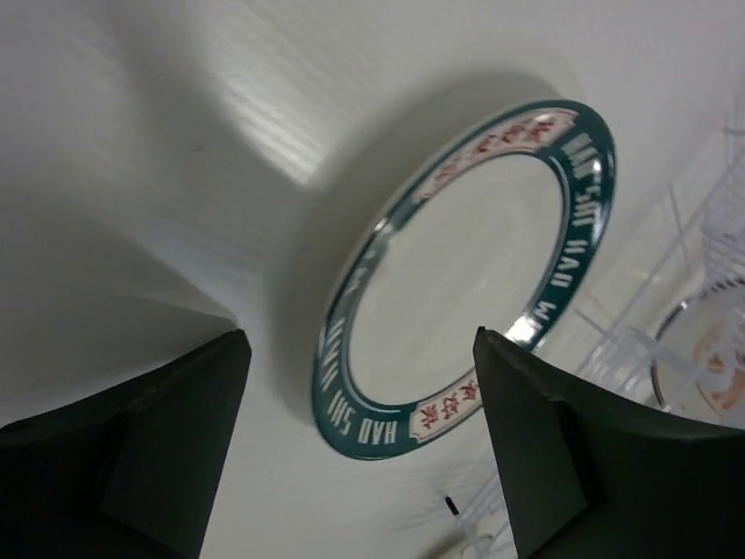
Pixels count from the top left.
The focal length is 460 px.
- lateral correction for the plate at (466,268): right
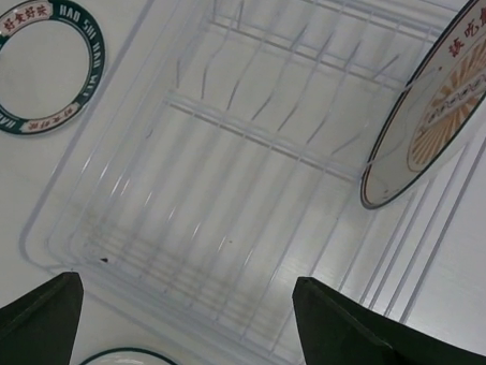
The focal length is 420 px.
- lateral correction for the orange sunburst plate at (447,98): right
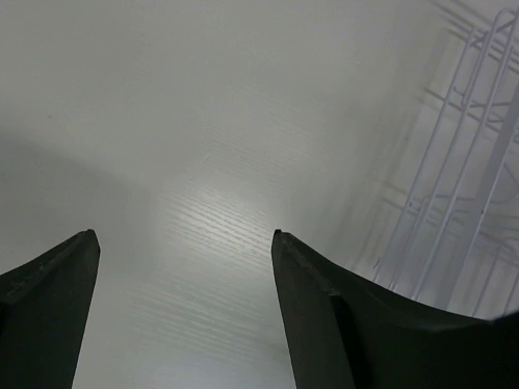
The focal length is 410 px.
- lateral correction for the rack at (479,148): right
